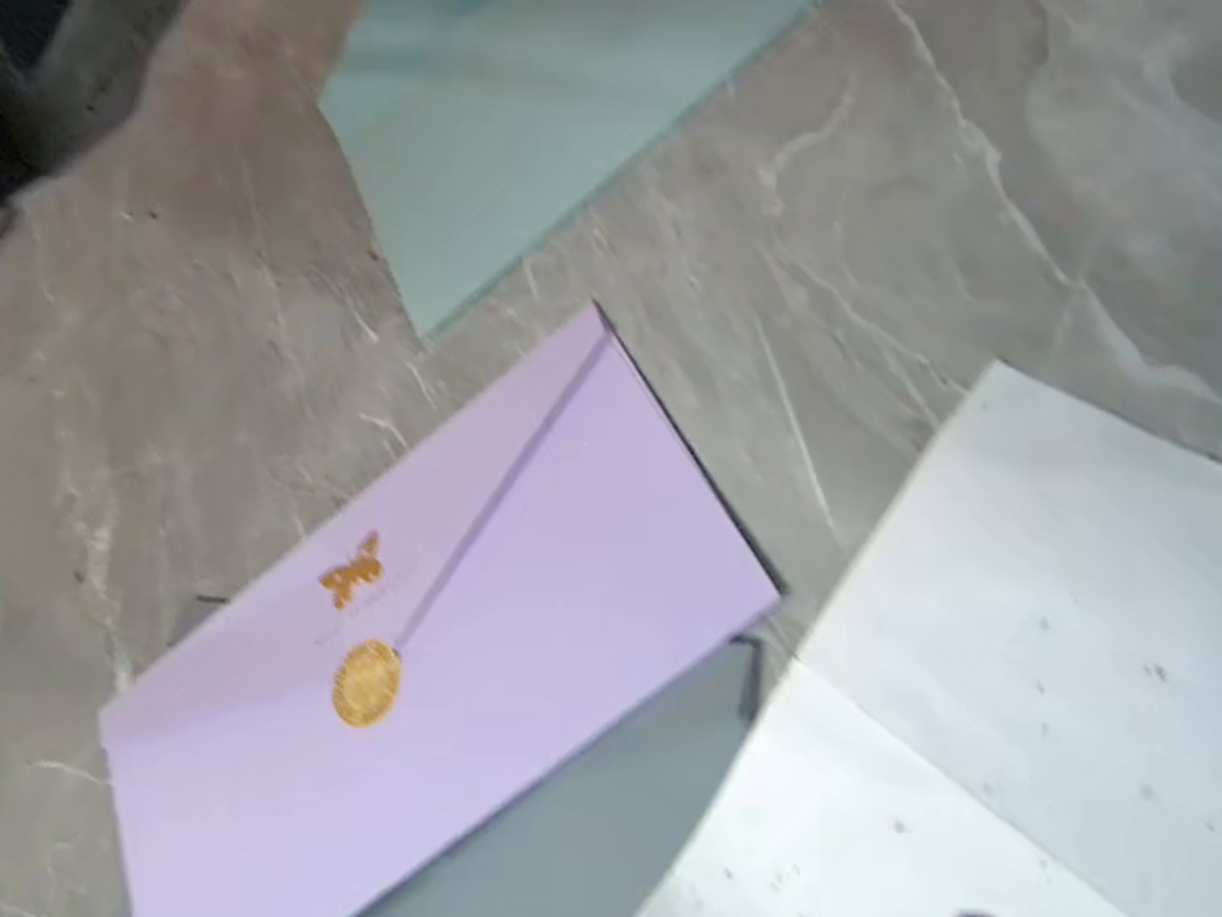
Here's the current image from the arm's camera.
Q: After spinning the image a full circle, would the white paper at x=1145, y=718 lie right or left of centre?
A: Right
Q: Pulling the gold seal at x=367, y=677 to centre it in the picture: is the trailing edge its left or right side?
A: Left
